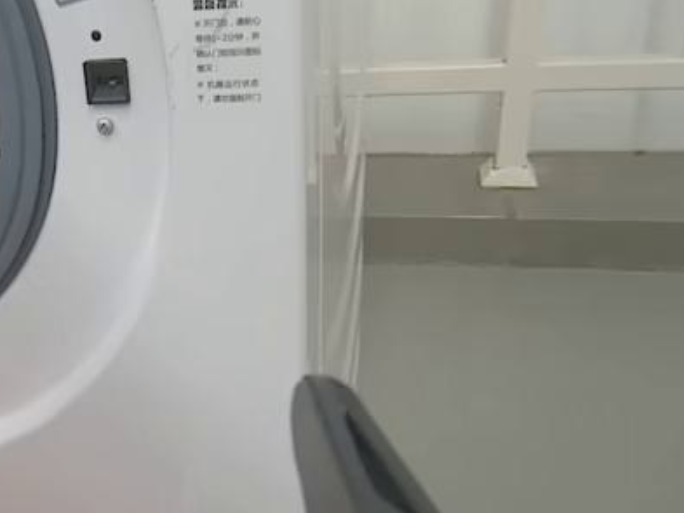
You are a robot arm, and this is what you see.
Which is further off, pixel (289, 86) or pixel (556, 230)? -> pixel (556, 230)
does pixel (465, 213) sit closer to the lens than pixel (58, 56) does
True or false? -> false
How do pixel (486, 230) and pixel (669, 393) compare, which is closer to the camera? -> pixel (669, 393)
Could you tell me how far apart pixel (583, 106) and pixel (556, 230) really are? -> 0.27 m
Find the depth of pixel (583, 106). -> 1.47 m
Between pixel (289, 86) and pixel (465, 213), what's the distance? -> 0.93 m
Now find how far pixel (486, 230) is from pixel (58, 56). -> 0.95 m
